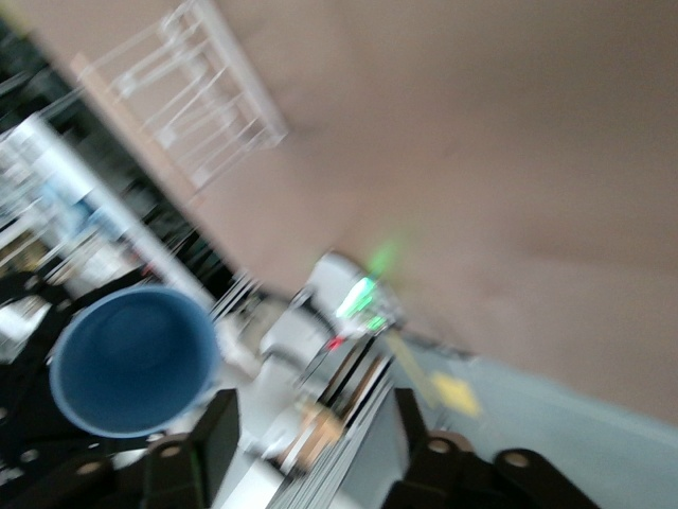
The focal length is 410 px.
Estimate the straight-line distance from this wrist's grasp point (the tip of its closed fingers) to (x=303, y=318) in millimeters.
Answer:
781

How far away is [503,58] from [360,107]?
0.686ft

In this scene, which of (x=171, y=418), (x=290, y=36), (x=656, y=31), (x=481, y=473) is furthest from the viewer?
(x=290, y=36)

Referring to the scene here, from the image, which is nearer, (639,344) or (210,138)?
(639,344)

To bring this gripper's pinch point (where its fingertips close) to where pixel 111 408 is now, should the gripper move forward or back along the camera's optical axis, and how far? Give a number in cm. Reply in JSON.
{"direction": "forward", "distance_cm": 3.3}

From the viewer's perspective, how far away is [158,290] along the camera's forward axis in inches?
8.41

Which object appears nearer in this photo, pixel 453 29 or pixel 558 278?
pixel 453 29

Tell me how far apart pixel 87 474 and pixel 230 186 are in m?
0.987

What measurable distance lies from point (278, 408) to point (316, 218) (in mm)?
410

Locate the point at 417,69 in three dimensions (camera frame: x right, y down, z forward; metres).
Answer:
(0.084, -0.207, 0.452)

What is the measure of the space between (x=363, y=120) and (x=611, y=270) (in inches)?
14.39

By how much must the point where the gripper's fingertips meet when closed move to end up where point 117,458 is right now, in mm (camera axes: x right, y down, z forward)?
(-121, 59, 74)

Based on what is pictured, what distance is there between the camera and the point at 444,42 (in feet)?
1.345

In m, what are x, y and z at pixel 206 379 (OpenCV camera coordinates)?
(-0.069, 0.063, 0.209)

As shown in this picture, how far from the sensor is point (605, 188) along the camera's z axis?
41.6 centimetres

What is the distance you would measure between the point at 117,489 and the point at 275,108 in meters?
0.642

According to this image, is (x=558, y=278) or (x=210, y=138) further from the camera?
(x=210, y=138)

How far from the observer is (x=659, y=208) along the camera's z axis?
1.301 ft

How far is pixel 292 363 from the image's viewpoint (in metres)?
0.907

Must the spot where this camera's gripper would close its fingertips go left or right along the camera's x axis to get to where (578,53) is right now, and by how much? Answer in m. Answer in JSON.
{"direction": "right", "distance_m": 0.212}

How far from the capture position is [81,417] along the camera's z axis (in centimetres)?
17.9

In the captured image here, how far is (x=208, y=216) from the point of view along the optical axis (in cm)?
134.7

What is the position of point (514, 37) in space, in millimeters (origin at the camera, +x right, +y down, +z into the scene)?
(155, -197, 366)

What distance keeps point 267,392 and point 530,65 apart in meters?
0.757

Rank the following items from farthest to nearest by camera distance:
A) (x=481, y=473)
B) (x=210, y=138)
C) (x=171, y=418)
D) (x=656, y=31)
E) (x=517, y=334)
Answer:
(x=210, y=138)
(x=517, y=334)
(x=656, y=31)
(x=171, y=418)
(x=481, y=473)

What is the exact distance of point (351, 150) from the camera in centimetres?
62.8

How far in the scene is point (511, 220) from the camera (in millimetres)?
528
